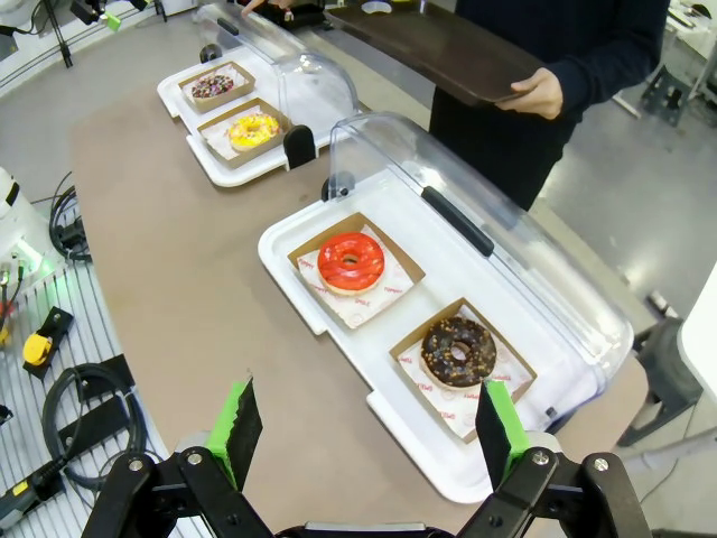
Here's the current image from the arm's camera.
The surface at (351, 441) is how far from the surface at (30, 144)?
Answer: The surface at (30, 144) and the surface at (351, 441) are 2.99 metres apart.
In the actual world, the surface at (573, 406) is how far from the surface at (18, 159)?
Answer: Straight-line distance, the surface at (573, 406) to the surface at (18, 159): 3.14 metres.
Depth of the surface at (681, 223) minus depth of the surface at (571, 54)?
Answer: The distance from the camera to the surface at (681, 223) exceeds that to the surface at (571, 54) by 1.36 metres.
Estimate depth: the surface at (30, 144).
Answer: The camera is separated from the surface at (30, 144) by 2.05 metres.
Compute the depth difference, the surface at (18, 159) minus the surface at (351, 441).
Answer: The additional distance from the camera to the surface at (18, 159), beyond the surface at (351, 441), is 1.52 metres.
